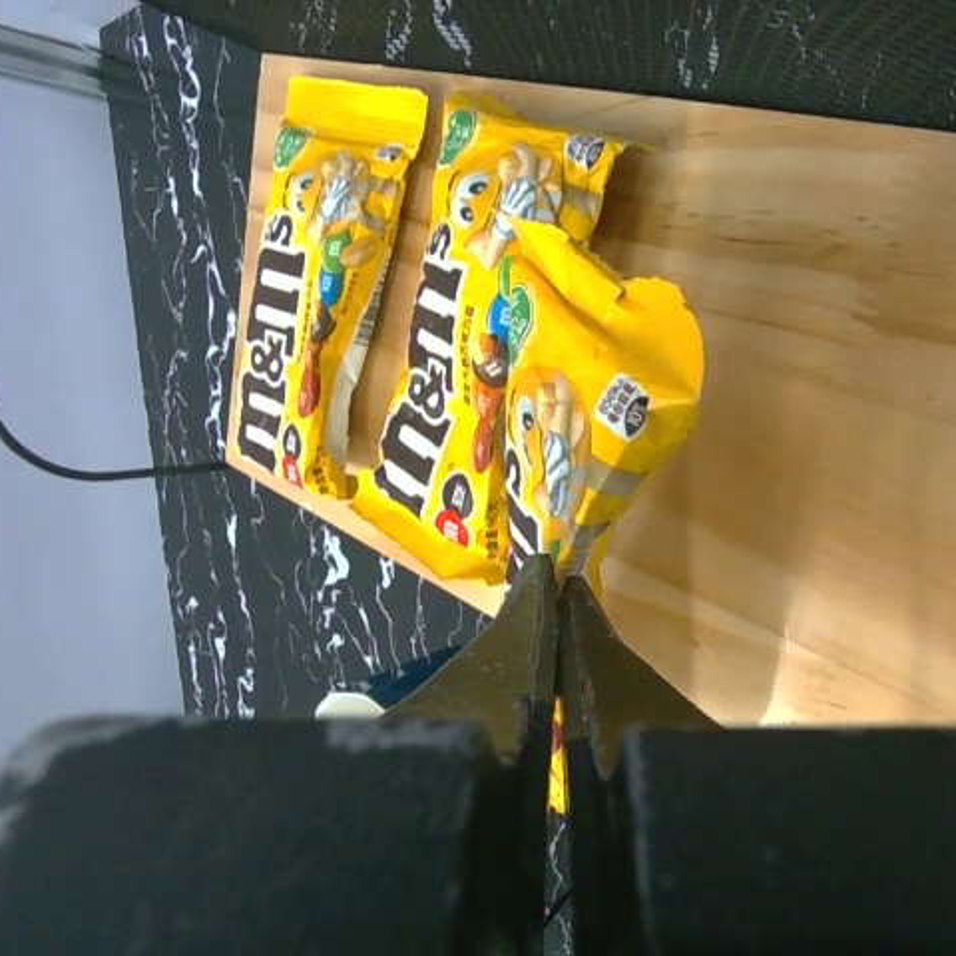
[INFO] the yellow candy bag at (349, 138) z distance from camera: 9 in
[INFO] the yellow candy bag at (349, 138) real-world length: 5 in
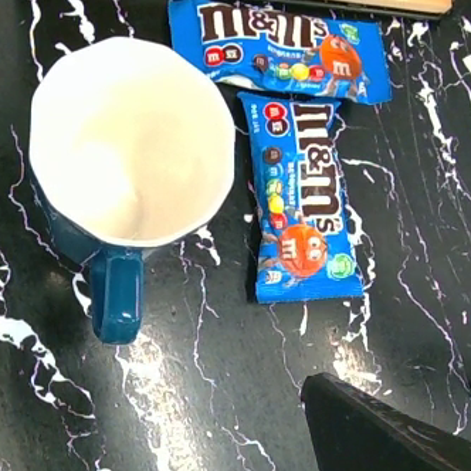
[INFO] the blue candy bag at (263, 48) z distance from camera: 13 in
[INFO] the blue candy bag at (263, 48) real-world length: 6 in
